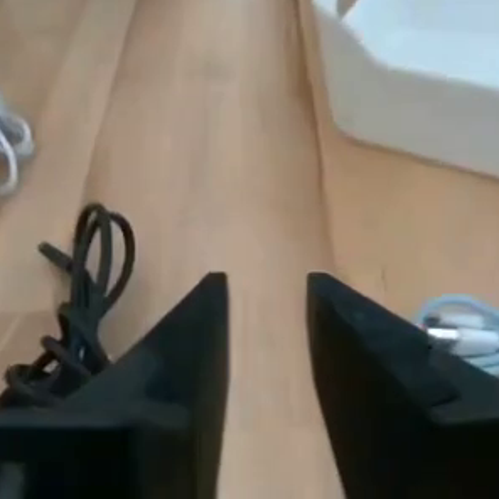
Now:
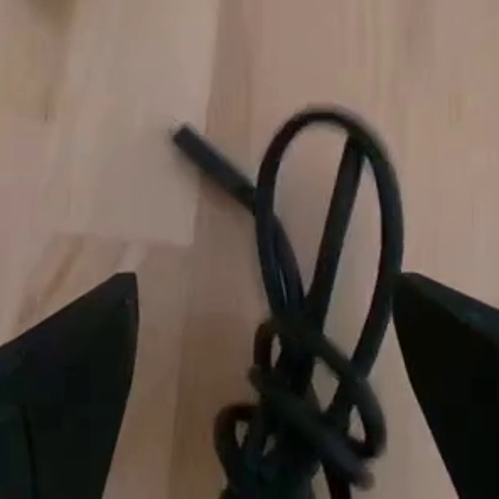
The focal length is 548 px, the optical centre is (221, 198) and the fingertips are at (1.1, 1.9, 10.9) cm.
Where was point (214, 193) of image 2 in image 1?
[59, 274]
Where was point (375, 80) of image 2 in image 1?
[174, 211]
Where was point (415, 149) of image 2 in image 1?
[195, 241]
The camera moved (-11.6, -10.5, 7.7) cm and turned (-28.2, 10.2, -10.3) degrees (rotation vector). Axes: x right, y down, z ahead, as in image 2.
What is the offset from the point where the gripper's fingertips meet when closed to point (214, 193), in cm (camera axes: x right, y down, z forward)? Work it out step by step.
In image 1: (59, 274)
Lens distortion: small
With the camera's turn undone = (59, 274) rotated by (28.2, -10.2, 10.3) degrees = (-59, -55)
Parallax in x = -59 − 214 = -273 px
Pixels from centre = -59 − 221 = -280 px
Depth = (focal length × move right − pixels from centre × move ahead) ÷ parallax = (548 × (-11.6) − (-280) × 7.7) ÷ (-273) = (-6356.8 − (-2156)) ÷ (-273) = -4200.8 ÷ (-273) = 15.4 cm
Right of the camera = (x − centre x) × depth ÷ focal length = (214 − 221) × 15.4 ÷ 548 = -0.2 cm
Down from the camera = (y − centre y) × depth ÷ focal length = (193 − 198) × 15.4 ÷ 548 = -0.1 cm
From the fingertips = (right, down, depth) − fingertips = (-0.2, -0.1, 15.4) − (1.1, 1.9, 10.9) = (-1.3, -2.0, 4.5) cm
Between the fingers? no
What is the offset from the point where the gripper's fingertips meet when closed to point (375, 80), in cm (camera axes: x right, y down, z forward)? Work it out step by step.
In image 1: (174, 211)
Lens distortion: small
With the camera's turn undone = (174, 211) rotated by (28.2, -10.2, 10.3) degrees = (84, -104)
Parallax in x = 84 − 375 = -291 px
Pixels from centre = 84 − 221 = -137 px
Depth = (focal length × move right − pixels from centre × move ahead) ÷ parallax = (548 × (-11.6) − (-137) × 7.7) ÷ (-291) = (-6356.8 − (-1054.9)) ÷ (-291) = -5301.9 ÷ (-291) = 18.2 cm
Right of the camera = (x − centre x) × depth ÷ focal length = (375 − 221) × 18.2 ÷ 548 = 5.1 cm
Down from the camera = (y − centre y) × depth ÷ focal length = (80 − 198) × 18.2 ÷ 548 = -3.9 cm
From the fingertips = (right, down, depth) − fingertips = (5.1, -3.9, 18.2) − (1.1, 1.9, 10.9) = (4.0, -5.8, 7.3) cm
Between the fingers? no
